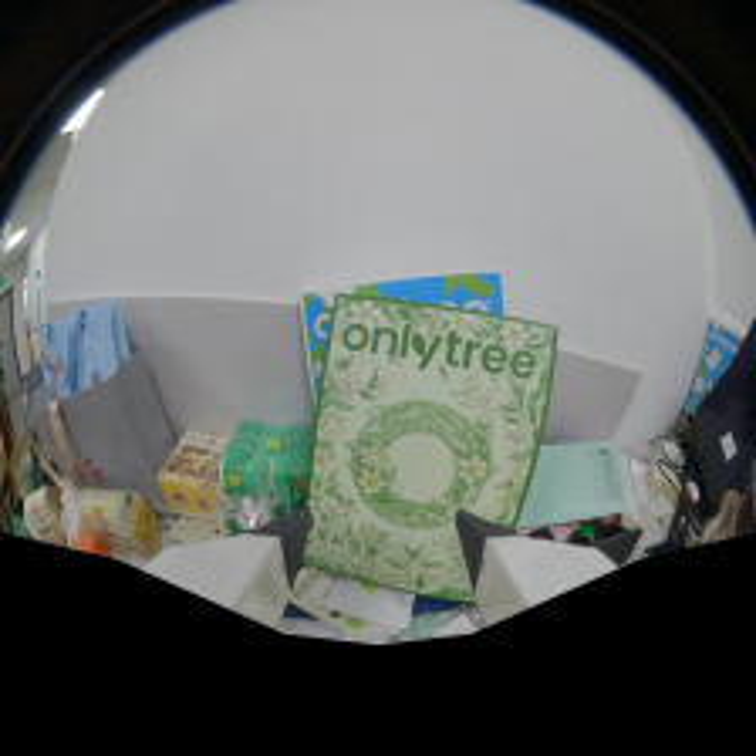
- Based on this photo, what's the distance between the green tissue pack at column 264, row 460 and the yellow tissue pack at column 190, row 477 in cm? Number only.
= 10.5
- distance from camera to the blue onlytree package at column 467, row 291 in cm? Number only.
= 24.5
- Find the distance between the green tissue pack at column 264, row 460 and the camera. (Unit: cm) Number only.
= 31.2
